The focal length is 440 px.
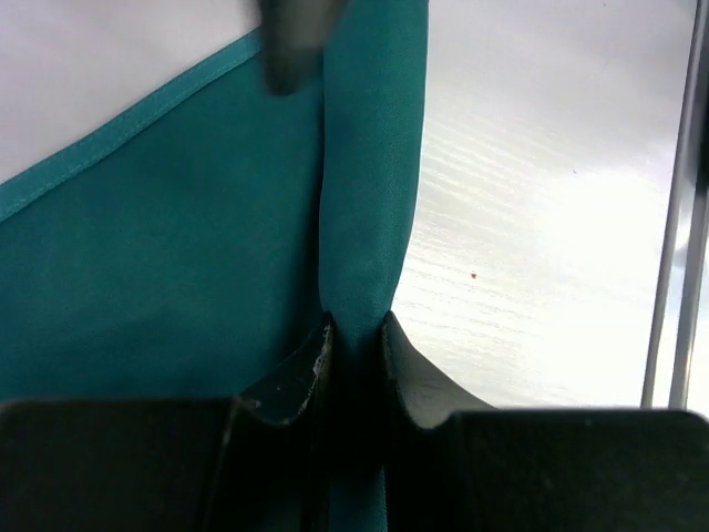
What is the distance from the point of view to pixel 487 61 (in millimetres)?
191

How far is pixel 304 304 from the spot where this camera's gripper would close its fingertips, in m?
0.02

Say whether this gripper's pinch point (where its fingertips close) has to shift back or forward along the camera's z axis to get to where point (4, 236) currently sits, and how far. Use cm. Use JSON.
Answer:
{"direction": "back", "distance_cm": 2.1}

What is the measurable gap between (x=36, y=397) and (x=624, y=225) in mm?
239

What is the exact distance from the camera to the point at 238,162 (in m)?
0.15

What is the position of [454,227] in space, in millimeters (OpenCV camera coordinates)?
(38, -16, 175)

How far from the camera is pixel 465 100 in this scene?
0.606 ft

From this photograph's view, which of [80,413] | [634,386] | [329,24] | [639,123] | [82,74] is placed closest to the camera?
[80,413]

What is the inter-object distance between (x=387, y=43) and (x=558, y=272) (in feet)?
0.38

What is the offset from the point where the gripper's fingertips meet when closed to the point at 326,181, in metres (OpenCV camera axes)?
(-0.010, -0.049, 0.004)

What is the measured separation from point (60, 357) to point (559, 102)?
22.2cm

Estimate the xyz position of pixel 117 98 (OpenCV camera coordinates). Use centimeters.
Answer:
(-8.1, -5.7, 14.3)

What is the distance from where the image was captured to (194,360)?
14.1 centimetres

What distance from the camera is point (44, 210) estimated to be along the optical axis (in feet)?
0.43

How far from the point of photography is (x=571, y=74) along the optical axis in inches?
8.03

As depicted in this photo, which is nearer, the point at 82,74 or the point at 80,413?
the point at 80,413

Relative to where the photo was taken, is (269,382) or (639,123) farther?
(639,123)

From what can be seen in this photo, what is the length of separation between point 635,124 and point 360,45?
147 millimetres

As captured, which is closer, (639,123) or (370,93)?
(370,93)

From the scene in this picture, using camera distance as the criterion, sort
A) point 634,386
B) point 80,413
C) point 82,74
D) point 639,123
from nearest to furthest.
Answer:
point 80,413
point 82,74
point 634,386
point 639,123

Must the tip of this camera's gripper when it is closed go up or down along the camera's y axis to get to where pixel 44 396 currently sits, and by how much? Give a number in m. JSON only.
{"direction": "down", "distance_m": 0.019}

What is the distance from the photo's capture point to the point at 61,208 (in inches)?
5.26

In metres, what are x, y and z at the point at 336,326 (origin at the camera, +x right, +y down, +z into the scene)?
(-0.008, 0.018, 0.137)

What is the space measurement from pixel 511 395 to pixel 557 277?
5.5 centimetres

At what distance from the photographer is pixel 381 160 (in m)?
0.15

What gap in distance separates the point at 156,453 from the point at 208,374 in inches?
4.59

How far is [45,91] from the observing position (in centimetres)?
13.7
